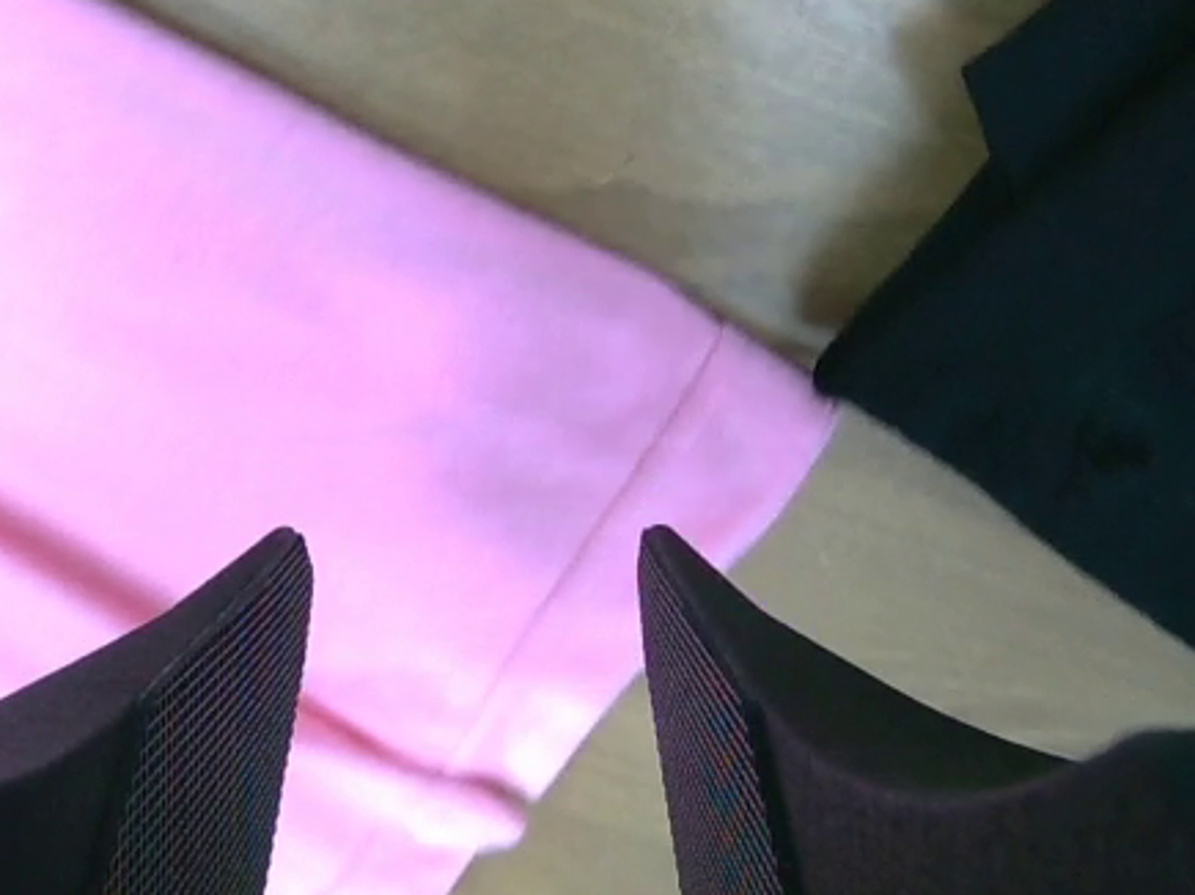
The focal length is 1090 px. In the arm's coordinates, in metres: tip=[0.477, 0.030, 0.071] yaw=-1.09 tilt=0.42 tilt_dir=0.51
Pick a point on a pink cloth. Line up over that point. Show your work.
Pink cloth: pixel (23, 308)
Spot straight below the gripper: (483, 397)
Gap right in the picture ≈ -0.080 m
Gap up in the picture ≈ 0.018 m
Picture right, in the arm's axes = (cos(yaw), sin(yaw)) = (cos(-1.09), sin(-1.09)) = (0.462, -0.887)
Picture up, in the arm's axes = (-sin(yaw), cos(yaw)) = (0.887, 0.462)
Move = gap right × picture right + gap up × picture up = -0.080 × (0.462, -0.887) + 0.018 × (0.887, 0.462) = (-0.021, 0.079) m
New position = tip + move = (0.477, 0.030) + (-0.021, 0.079) = (0.456, 0.109) m
Length of the move = √((-0.021)² + 0.079²) = 0.082 m
Lined up already (within 0.02 m)? 0.082 ≥ 0.02, so no
